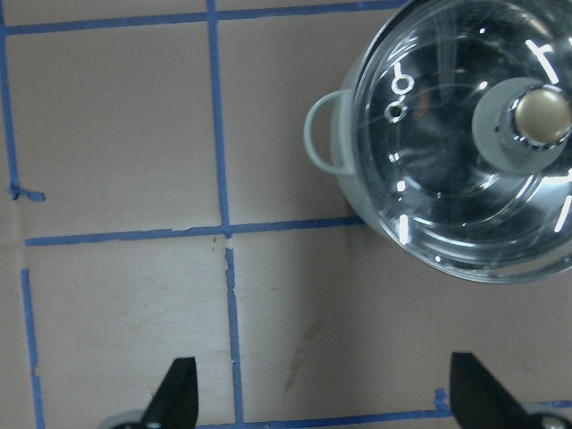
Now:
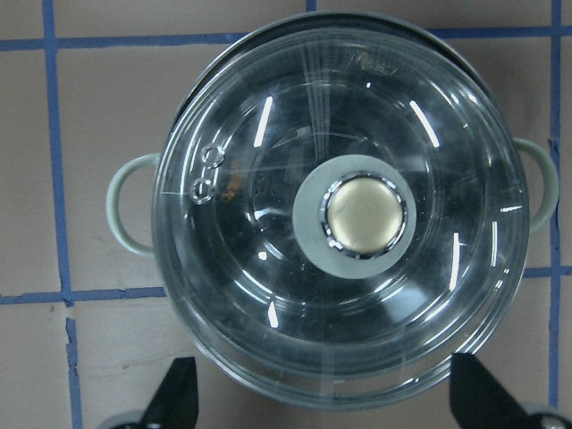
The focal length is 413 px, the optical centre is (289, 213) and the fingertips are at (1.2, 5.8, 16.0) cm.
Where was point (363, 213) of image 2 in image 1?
[545, 113]
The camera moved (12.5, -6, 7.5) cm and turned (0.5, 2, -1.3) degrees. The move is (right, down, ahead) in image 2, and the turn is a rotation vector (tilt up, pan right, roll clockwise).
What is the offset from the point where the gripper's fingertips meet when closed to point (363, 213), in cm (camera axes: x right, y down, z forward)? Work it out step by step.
Same point in image 1: (545, 113)
Lens distortion: small
Without the rotation = (545, 113) rotated by (-0.5, -2, 1.3) degrees = (527, 124)
Disparity in x = 527 − 363 = 164 px
Pixels from centre = 527 − 289 = 238 px
Depth = (focal length × move right − pixels from centre × move ahead) ÷ disparity = (413 × 12.5 − 238 × 7.5) ÷ 164 = (5162.5 − 1785) ÷ 164 = 3377.5 ÷ 164 = 20.6 cm
Right of the camera = (x − centre x) × depth ÷ focal length = (363 − 289) × 20.6 ÷ 413 = 3.7 cm
Down from the camera = (y − centre y) × depth ÷ focal length = (213 − 213) × 20.6 ÷ 413 = 0.0 cm
Offset = (right, down, depth) − fingertips = (3.7, 0.0, 20.6) − (1.2, 5.8, 16.0) = (2.5, -5.8, 4.6) cm
Would the fingertips close on that exact spot? no
